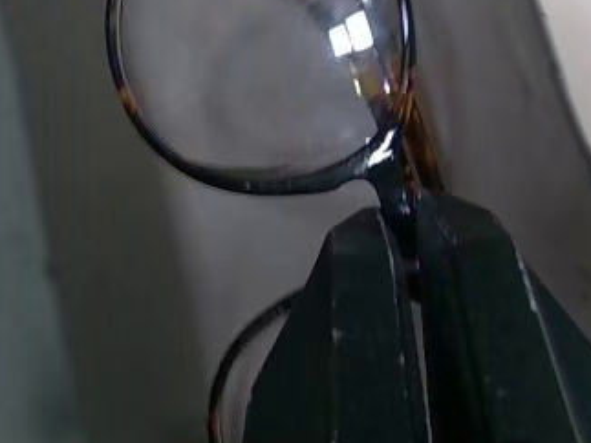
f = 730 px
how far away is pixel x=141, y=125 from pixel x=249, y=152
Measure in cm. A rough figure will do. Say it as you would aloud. two centimetres
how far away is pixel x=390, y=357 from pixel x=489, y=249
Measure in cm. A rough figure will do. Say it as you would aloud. two centimetres
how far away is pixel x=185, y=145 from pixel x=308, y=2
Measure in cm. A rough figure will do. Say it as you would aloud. three centimetres
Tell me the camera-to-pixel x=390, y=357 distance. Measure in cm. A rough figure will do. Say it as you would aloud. seven centimetres
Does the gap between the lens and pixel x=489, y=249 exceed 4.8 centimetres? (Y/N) Y
